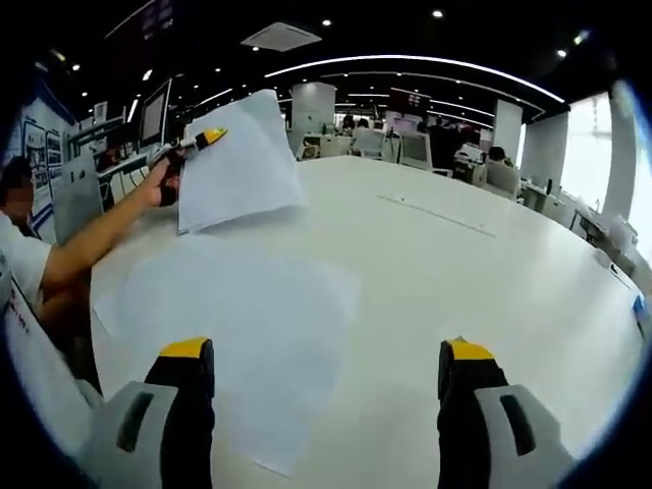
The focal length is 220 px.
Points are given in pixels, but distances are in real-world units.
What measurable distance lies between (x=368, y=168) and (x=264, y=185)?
1.860 feet

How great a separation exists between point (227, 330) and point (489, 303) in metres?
0.275

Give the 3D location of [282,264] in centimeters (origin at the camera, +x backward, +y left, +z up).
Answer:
(-24.7, 5.1, -2.0)

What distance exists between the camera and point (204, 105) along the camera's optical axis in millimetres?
4593

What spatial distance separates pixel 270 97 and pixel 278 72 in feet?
18.412

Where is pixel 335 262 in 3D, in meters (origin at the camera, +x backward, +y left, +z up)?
(-0.253, -0.011, -0.018)

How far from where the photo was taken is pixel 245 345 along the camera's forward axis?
0.150 meters

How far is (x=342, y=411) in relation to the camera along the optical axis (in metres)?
0.110

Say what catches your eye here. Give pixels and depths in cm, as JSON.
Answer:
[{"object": "broad white table", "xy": [458, 275], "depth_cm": 23.6}]

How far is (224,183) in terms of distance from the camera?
329mm

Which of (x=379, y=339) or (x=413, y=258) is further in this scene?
(x=413, y=258)

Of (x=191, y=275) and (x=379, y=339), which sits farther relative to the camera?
(x=191, y=275)

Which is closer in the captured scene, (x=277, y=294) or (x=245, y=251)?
(x=277, y=294)

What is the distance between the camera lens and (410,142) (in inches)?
76.91

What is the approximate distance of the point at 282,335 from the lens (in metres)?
0.162

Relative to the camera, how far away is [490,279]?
8.89 inches

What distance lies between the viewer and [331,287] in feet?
0.707

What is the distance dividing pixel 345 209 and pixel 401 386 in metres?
0.329
